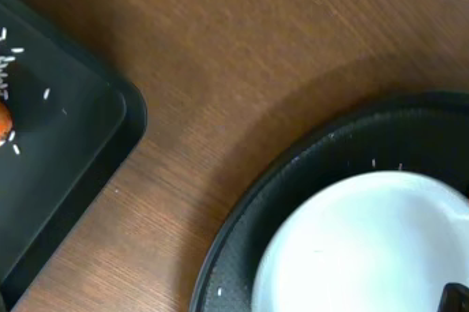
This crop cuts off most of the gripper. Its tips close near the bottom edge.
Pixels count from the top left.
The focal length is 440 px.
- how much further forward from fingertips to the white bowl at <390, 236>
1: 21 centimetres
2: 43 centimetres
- 1
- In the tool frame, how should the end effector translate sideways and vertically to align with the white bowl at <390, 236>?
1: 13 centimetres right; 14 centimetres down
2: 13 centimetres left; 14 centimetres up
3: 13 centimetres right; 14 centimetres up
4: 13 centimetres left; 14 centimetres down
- 1
